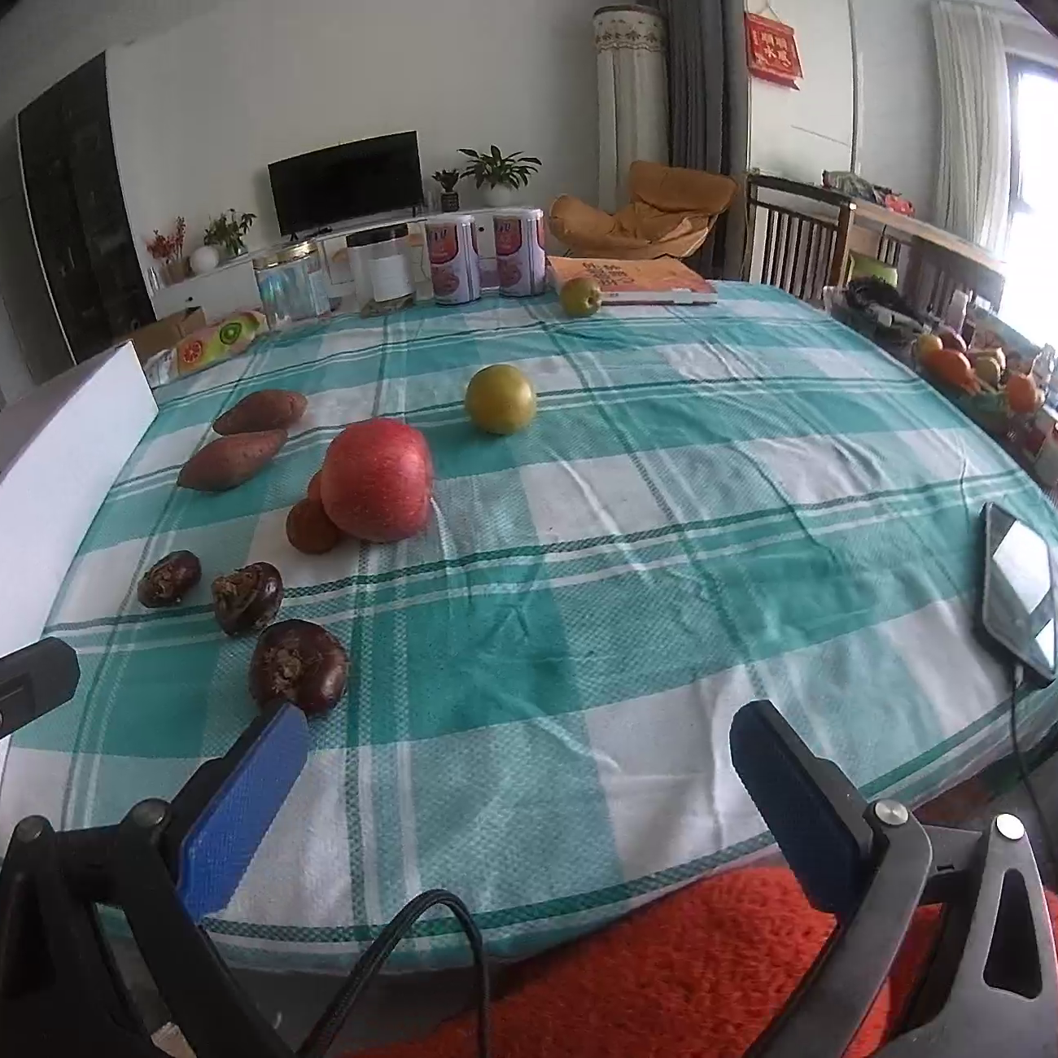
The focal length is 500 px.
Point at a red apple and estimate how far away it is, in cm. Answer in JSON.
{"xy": [375, 487], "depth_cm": 23.8}
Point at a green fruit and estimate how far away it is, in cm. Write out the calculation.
Position in the image: (497, 402)
Edges: (465, 399), (535, 399)
Size in pixels = 535 - 465 = 70 px
Real size ≈ 4.9 cm
Distance = focal length * real size / size in pixels = 500 * 4.9 / 70 = 35.0 cm
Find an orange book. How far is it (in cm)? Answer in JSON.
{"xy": [660, 281], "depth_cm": 56.8}
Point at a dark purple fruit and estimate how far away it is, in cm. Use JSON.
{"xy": [298, 662], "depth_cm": 19.5}
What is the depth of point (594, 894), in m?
0.148
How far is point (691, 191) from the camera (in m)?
1.755
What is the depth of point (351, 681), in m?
0.215
